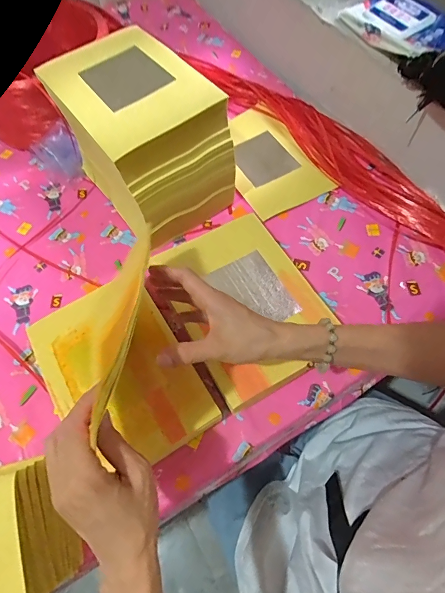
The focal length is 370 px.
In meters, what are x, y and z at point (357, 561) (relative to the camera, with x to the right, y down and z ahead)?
(0.107, 0.211, 0.293)

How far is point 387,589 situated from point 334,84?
2.263 ft

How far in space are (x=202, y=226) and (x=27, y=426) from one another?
1.185 ft

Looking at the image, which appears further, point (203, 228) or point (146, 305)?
point (203, 228)

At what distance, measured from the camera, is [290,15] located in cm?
66.1

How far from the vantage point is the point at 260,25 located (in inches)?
30.28

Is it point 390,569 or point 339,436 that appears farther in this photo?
point 339,436

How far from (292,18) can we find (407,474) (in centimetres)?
74.5

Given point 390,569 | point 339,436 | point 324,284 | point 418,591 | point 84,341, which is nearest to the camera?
point 418,591

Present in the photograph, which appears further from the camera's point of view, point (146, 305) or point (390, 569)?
point (146, 305)

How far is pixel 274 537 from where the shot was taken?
1.613 feet

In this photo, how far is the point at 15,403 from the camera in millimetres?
462

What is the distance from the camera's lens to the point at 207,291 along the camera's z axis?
36.1 cm

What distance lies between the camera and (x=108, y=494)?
0.265 m

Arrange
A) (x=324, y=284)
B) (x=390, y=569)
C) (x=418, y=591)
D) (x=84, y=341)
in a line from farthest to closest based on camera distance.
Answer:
1. (x=324, y=284)
2. (x=84, y=341)
3. (x=390, y=569)
4. (x=418, y=591)

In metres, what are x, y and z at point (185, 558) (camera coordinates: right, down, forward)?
(-0.099, 0.714, 1.004)

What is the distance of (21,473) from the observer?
340 millimetres

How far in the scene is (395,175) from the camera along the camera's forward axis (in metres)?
0.559

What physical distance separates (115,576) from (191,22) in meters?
0.994

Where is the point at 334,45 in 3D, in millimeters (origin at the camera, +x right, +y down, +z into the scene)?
(183, -411, 605)

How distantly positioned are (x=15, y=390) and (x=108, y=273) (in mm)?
194

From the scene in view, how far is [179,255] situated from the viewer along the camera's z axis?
495 mm

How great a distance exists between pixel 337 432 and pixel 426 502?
26.7cm
